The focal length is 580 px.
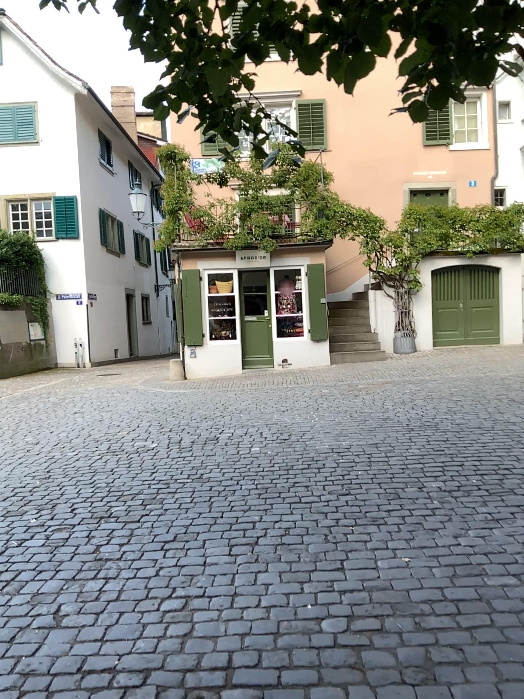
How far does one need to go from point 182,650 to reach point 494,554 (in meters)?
1.86

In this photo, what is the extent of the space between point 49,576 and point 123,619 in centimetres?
78

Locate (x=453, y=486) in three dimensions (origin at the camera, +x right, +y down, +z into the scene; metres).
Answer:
(1.47, 1.07, 4.49)

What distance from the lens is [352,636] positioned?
265 cm

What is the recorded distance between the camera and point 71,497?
488 cm

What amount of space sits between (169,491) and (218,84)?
352cm

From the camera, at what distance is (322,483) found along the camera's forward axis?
15.8 feet

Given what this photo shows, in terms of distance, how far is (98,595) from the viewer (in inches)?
124

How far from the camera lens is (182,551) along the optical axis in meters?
3.66

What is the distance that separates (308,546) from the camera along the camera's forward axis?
363 centimetres

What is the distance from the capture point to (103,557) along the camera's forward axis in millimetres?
3645

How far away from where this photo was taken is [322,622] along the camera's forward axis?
2773 mm

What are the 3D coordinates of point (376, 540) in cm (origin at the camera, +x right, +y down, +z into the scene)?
(71, 121, 365)

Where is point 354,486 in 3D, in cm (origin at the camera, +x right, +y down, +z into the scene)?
(74, 112, 469)

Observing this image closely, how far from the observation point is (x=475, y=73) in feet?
7.82
